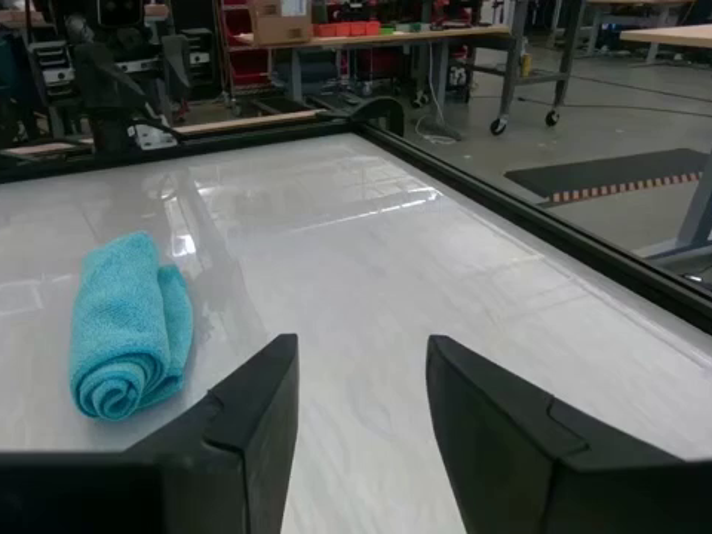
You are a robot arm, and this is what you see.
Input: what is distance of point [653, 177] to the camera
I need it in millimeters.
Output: 2707 millimeters
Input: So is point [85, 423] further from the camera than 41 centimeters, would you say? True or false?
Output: false
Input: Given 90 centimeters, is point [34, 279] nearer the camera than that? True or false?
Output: true
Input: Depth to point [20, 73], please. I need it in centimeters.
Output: 183.9 centimeters
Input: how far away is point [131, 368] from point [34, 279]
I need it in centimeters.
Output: 21.6 centimeters
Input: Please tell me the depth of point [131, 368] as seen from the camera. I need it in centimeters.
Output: 25.1 centimeters
